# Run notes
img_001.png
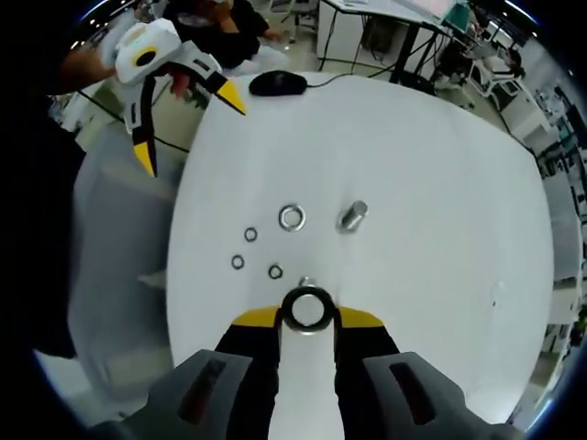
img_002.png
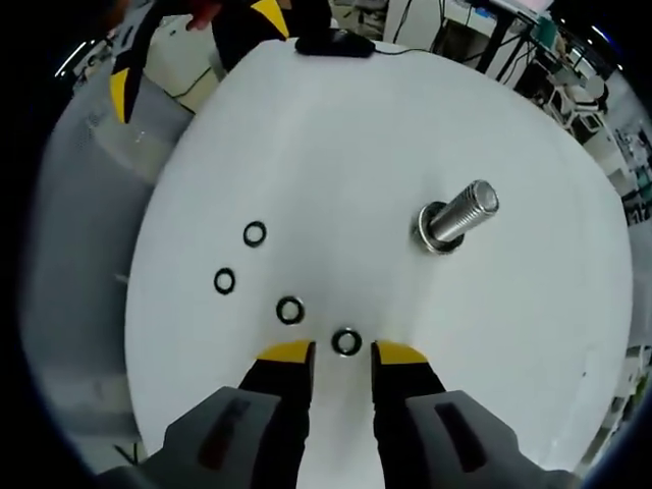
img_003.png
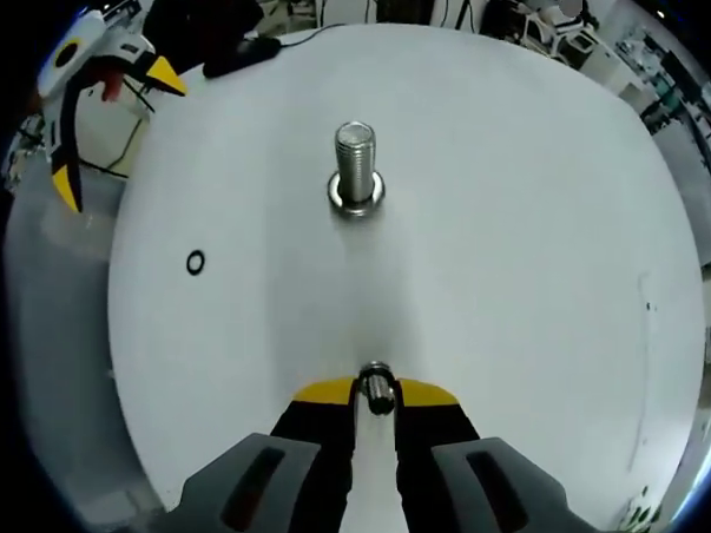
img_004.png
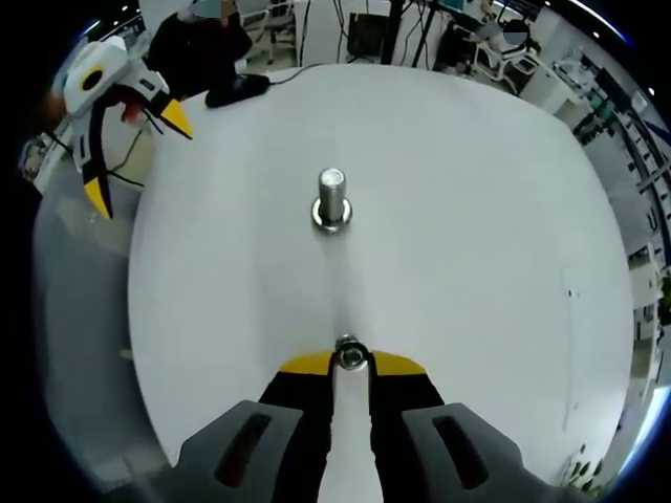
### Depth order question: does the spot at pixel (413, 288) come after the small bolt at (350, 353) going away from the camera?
Yes

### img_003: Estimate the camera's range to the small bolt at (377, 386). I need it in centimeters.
Somewhere near 11.9 centimeters.

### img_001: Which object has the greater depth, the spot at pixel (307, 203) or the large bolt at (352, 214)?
I think the spot at pixel (307, 203).

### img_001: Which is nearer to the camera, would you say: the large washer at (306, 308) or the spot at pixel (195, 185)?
That's the large washer at (306, 308).

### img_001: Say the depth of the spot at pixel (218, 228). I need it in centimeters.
I'd say 25.5 centimeters.

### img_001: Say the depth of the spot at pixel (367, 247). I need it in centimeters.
I'd say 24.5 centimeters.

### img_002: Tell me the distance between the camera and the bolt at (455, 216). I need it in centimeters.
I'd estimate 10.1 centimeters.

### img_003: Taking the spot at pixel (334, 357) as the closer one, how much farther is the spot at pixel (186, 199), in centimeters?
Something like 3.2 centimeters.

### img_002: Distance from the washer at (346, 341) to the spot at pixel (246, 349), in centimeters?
It's about 6.9 centimeters.

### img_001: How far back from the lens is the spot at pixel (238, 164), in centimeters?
27.6 centimeters.

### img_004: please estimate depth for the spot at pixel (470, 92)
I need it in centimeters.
I'd say 30.6 centimeters.

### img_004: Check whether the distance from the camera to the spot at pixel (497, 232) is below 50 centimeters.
Yes

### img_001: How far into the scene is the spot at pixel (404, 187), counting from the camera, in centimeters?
Roughly 26.3 centimeters.

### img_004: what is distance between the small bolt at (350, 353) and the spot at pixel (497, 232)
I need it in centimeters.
Best guess: 21.4 centimeters.

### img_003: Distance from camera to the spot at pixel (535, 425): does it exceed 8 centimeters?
Yes

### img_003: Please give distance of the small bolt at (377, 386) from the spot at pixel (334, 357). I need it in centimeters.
I'd say 3.4 centimeters.

